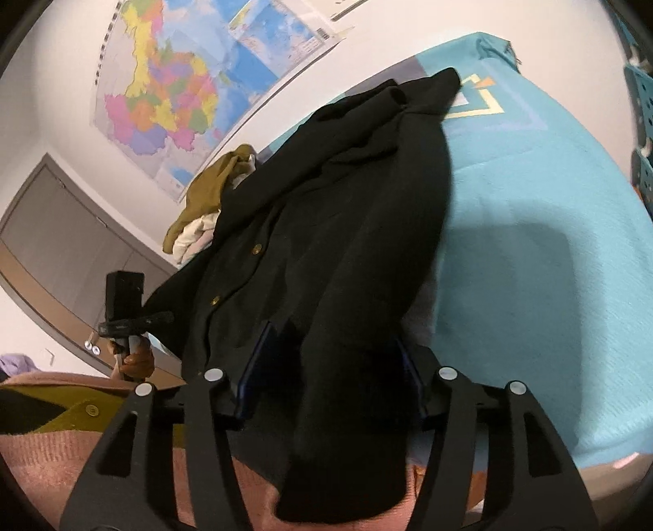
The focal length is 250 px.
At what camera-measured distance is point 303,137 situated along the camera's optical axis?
0.282 m

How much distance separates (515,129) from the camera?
0.427ft

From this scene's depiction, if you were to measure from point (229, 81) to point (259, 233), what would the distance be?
1.397 ft

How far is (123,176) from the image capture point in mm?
804

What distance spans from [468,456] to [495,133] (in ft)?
0.675

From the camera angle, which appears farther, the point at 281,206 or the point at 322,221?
the point at 281,206

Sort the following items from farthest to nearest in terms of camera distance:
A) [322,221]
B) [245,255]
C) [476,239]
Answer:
1. [245,255]
2. [322,221]
3. [476,239]

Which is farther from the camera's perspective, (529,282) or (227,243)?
(227,243)

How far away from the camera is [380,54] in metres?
0.327

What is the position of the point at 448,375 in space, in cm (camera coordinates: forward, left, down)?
(7.1, -4.0, 3.5)

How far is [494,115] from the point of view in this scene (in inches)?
6.02

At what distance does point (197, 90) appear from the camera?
0.458m

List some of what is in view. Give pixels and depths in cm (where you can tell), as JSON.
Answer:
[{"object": "map", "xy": [195, 81], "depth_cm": 43.2}, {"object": "coat", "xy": [347, 229]}, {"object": "teal cover", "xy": [531, 229], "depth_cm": 9.6}]

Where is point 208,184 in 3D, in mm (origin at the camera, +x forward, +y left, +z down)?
(526, 284, -197)

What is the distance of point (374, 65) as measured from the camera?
1.150ft

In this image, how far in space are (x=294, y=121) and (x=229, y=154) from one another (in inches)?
7.56

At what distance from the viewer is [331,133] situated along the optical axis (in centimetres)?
25.3

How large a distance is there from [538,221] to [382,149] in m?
0.161
